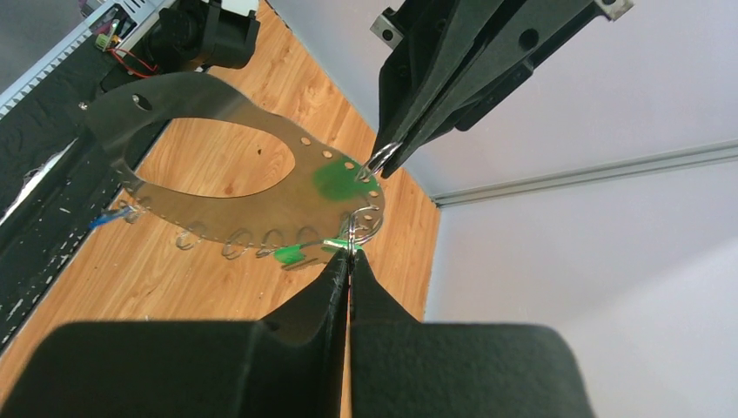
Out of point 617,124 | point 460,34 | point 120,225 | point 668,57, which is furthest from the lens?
point 617,124

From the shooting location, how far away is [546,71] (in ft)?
2.363

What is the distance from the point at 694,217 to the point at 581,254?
0.213 meters

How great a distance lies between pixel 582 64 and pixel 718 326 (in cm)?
50.8

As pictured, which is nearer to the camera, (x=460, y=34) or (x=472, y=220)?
(x=460, y=34)

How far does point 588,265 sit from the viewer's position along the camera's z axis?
0.799 metres

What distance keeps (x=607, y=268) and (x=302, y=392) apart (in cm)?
88.8

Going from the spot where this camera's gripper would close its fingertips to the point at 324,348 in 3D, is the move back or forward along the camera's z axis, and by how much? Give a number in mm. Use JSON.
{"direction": "back", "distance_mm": 108}

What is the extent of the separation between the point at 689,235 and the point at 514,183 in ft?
1.240

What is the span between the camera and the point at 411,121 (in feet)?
0.495

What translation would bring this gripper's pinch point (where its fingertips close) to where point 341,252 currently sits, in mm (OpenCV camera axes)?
(-3, -3, -10)

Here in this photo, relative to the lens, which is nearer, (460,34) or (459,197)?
(460,34)

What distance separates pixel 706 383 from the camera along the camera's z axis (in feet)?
1.963

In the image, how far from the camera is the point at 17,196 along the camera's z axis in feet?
1.181

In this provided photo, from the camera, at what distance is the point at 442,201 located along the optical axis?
111.2 cm

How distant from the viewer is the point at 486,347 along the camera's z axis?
0.032m

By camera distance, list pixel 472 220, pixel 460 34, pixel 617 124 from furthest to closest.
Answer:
pixel 472 220
pixel 617 124
pixel 460 34

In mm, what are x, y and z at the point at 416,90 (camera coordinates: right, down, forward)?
(22, -51, 162)

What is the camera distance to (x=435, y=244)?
103.9 cm

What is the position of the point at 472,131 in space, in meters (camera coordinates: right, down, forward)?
(0.253, -0.180, 0.888)

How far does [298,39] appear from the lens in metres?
0.787

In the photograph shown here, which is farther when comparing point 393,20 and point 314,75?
point 314,75

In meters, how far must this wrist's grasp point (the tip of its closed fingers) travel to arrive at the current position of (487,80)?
0.093

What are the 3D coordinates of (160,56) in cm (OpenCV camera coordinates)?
(-25.4, -18.6, 45.9)

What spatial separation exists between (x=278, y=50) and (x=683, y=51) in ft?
2.302

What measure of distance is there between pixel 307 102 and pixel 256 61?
0.121m

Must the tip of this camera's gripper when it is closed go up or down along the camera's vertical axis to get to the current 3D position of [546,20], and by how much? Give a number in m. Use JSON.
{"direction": "up", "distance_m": 0.096}
